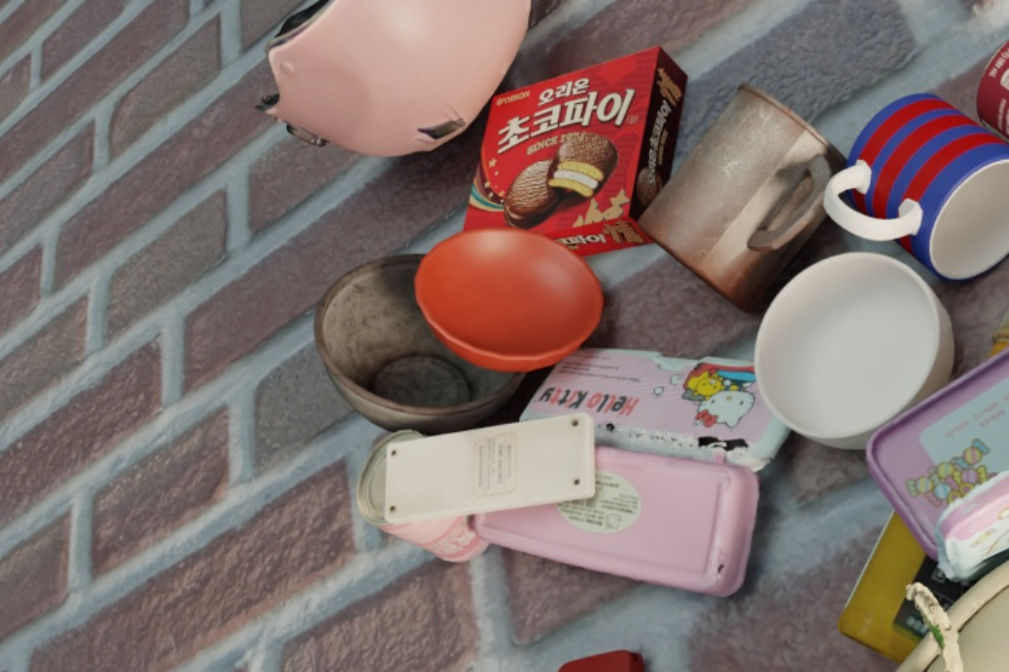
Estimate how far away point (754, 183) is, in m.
0.72
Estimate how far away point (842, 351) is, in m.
0.68
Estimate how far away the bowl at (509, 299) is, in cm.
85.9
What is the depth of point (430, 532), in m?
0.82
